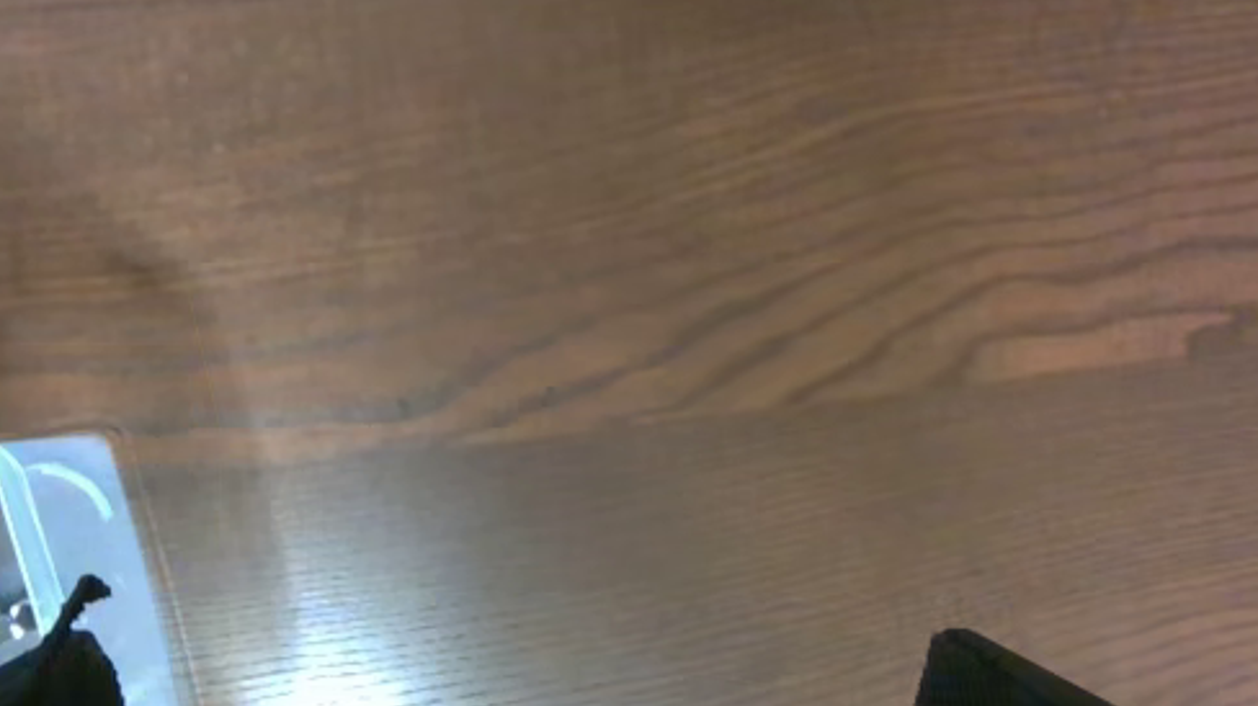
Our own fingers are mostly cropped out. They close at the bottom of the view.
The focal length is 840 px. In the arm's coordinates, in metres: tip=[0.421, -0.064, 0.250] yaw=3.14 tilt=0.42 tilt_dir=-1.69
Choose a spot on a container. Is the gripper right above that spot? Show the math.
Container: at (58, 534)
Going straight down, the gripper lands at: (481, 468)
Gap right in the image ≈ -0.178 m
Gap up in the image ≈ -0.028 m
Image right, in the arm's axes = (cos(yaw), sin(yaw)) = (cos(3.14), sin(3.14)) = (-1.000, 0.002)
Image up, in the arm's axes = (-sin(yaw), cos(yaw)) = (-0.002, -1.000)
Move = gap right × image right + gap up × image up = -0.178 × (-1.000, 0.002) + (-0.028) × (-0.002, -1.000) = (0.178, 0.028) m
New position = tip + move = (0.421, -0.064) + (0.178, 0.028) = (0.599, -0.036) m
Distance to move = √(0.178² + 0.028²) = 0.180 m
Lined up (within 0.02 m)? 0.180 ≥ 0.02, so no
